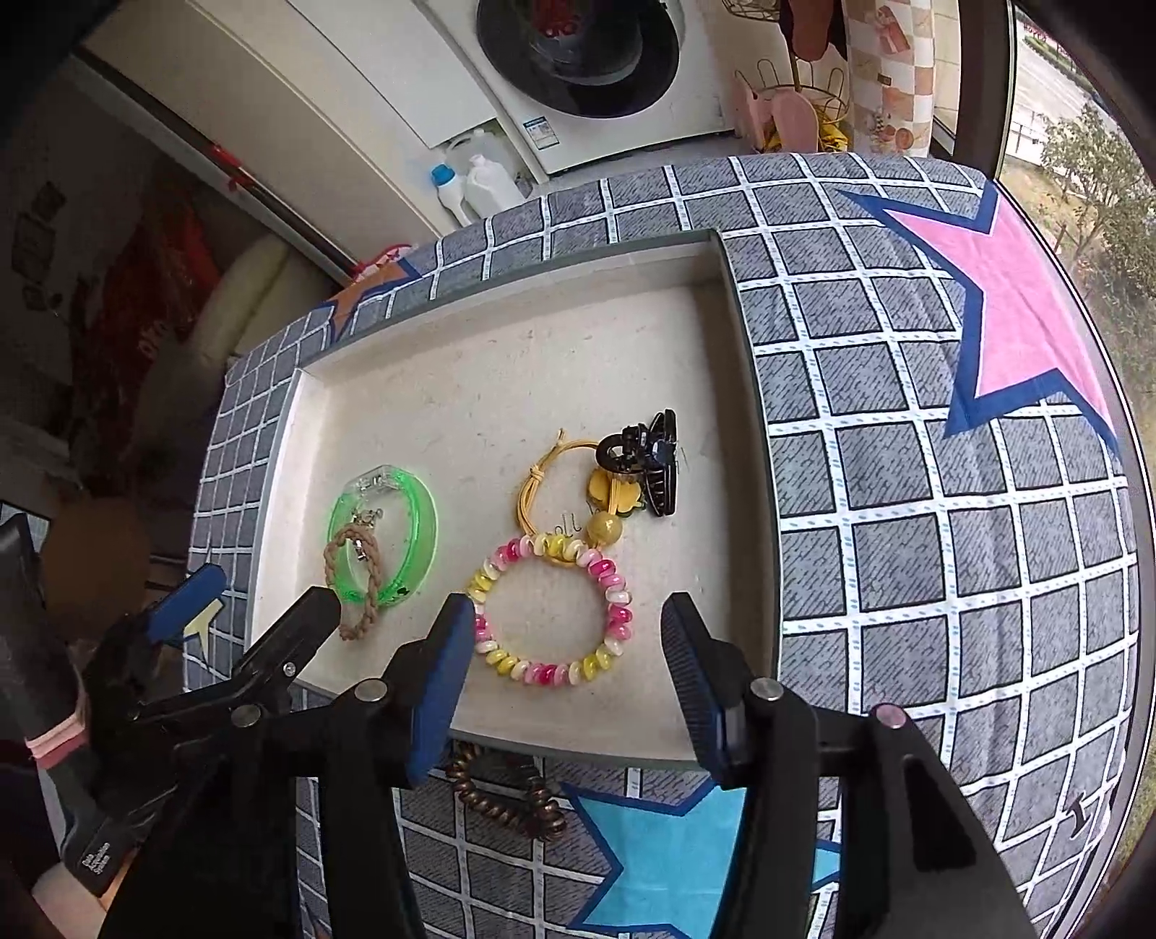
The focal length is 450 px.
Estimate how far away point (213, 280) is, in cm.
102.3
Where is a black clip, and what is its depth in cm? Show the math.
Position in the image: (640, 451)
Opposite edges: (597, 462), (676, 462)
Apparent size = 676 - 597 = 79 px
Actual size: about 3.0 cm
Depth = focal length * actual size / apparent size = 450 * 3.0 / 79 = 17.1 cm
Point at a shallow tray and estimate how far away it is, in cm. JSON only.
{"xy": [463, 392], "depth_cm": 23.8}
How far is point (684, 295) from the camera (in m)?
0.199
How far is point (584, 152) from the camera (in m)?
1.016
